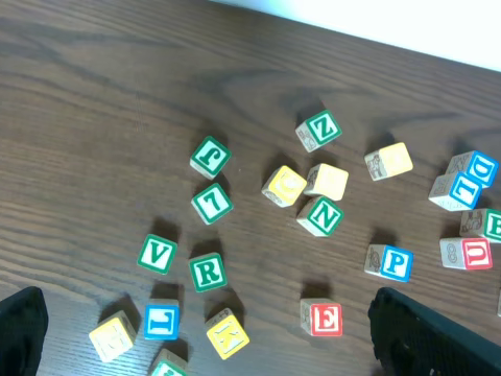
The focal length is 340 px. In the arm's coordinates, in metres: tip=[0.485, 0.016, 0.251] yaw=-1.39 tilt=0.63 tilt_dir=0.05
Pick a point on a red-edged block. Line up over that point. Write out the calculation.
Red-edged block: at (477, 254)
Spot straight below the gripper: (179, 262)
Offset right in the picture ~ 0.301 m
Offset up in the picture ~ 0.009 m
Picture right, in the arm's axes = (cos(yaw), sin(yaw)) = (cos(-1.39), sin(-1.39)) = (0.180, -0.984)
Picture up, in the arm's axes = (-sin(yaw), cos(yaw)) = (0.984, 0.180)
Move = offset right * picture right + offset up * picture up = 0.301 * (0.180, -0.984) + 0.009 * (0.984, 0.180) = (0.063, -0.295) m
Goal = tip + move = (0.485, 0.016) + (0.063, -0.295) = (0.548, -0.279) m
Distance to move = sqrt(0.063**2 + (-0.295)**2) = 0.302 m
Lined up to begin with (within 0.02 m)? 0.302 >= 0.02, so no
